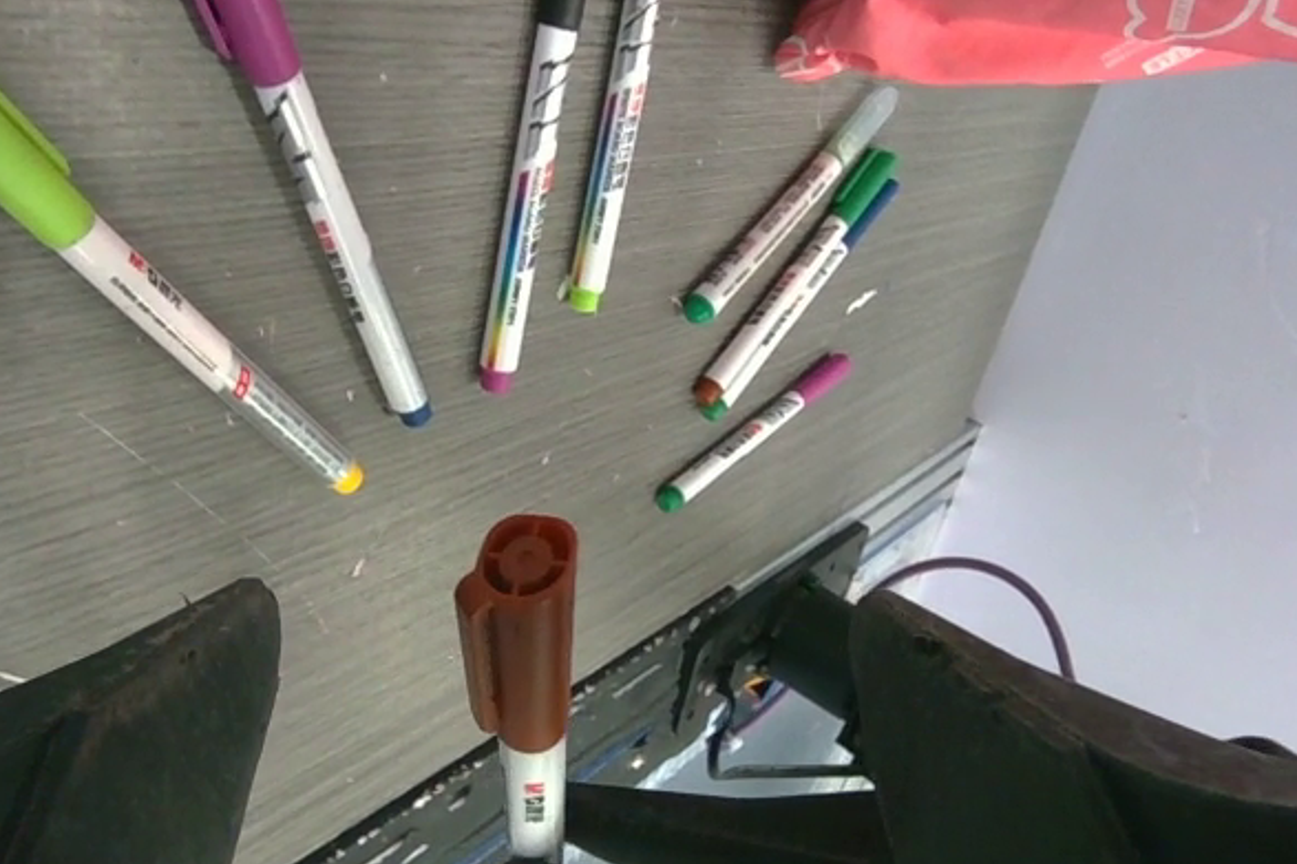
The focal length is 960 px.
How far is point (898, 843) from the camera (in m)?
0.124
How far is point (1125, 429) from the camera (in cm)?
70.7
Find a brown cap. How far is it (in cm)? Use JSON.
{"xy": [515, 595], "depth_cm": 10.8}
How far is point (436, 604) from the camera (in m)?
0.319
